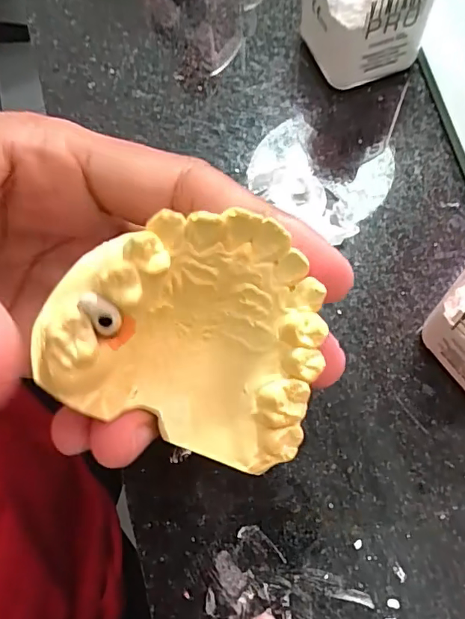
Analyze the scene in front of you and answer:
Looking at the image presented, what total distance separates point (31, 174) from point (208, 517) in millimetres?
107

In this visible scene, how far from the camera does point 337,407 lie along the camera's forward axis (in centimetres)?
16.2

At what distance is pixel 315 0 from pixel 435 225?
96 millimetres

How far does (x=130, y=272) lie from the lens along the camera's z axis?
92 millimetres

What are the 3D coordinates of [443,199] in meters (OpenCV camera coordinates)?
(0.082, -0.040, 0.197)

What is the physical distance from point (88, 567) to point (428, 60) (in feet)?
1.33

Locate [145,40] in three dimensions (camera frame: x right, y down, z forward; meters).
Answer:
(-0.037, -0.114, 0.243)

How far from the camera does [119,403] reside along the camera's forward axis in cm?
10.6

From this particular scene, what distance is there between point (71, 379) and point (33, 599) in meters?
0.33

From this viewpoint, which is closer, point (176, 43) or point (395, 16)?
point (395, 16)

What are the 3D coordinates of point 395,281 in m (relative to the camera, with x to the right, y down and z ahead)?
(0.060, -0.008, 0.182)

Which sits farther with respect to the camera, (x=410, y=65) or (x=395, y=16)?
(x=410, y=65)

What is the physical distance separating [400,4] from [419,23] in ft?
0.06

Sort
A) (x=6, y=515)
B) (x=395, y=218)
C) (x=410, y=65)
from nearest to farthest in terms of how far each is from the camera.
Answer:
(x=395, y=218)
(x=410, y=65)
(x=6, y=515)

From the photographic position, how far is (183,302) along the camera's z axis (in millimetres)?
108

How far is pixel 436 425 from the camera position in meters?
0.16

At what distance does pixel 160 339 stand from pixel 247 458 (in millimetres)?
33

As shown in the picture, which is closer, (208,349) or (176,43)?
(208,349)

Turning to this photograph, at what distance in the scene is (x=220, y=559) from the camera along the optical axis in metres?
0.14

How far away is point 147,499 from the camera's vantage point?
152 mm

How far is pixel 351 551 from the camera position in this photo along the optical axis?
0.14 metres

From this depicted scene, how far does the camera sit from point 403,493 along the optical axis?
0.485ft

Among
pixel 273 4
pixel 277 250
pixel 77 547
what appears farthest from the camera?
pixel 77 547
